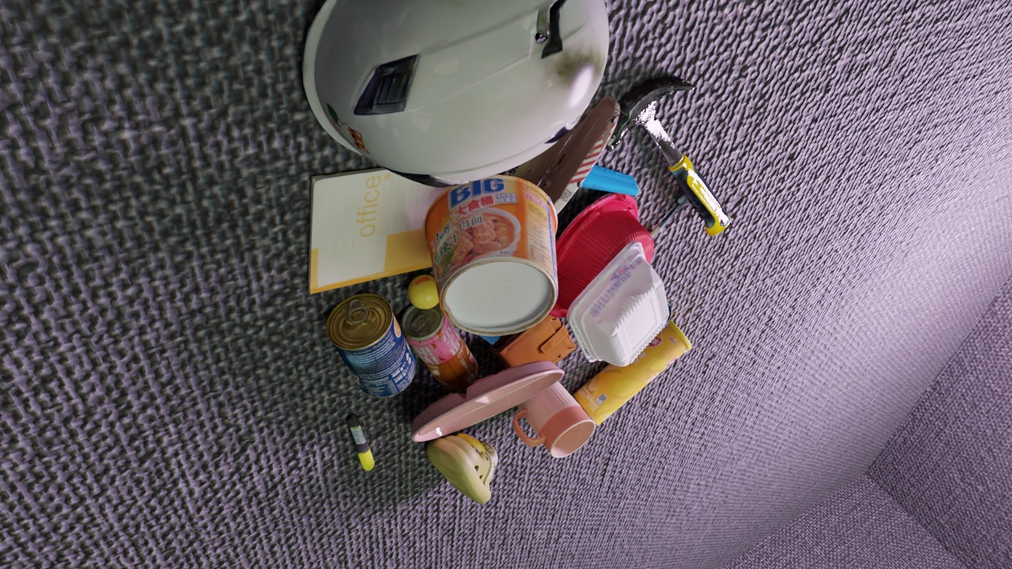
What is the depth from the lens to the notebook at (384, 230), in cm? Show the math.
Edge pixels: (310, 190), (443, 190)
Physical span across the line of sight ≈ 14.3 cm
Span in pixels = 443 − 310 = 133 px
Focal length ≈ 730 px
Depth = focal length × physical span / span in pixels = 730 × 14.3 / 133 = 78.5 cm
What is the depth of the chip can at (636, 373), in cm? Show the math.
Edge pixels: (584, 410), (680, 329)
Physical span across the line of sight ≈ 21.5 cm
Span in pixels = √((680 − 584)² + (410 − 329)²) = 126 px
Depth = focal length × physical span / span in pixels = 730 × 21.5 / 126 = 124.6 cm
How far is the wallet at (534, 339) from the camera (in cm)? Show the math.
Edge pixels: (503, 362), (568, 331)
Physical span across the line of sight ≈ 10.6 cm
Span in pixels = √((568 − 503)² + (362 − 331)²) = 72 px
Depth = focal length × physical span / span in pixels = 730 × 10.6 / 72 = 107.5 cm
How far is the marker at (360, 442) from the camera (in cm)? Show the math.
Edge pixels: (351, 414), (370, 470)
Physical span across the line of sight ≈ 8.2 cm
Span in pixels = √((370 − 351)² + (470 − 414)²) = 59 px
Depth = focal length × physical span / span in pixels = 730 × 8.2 / 59 = 101.5 cm
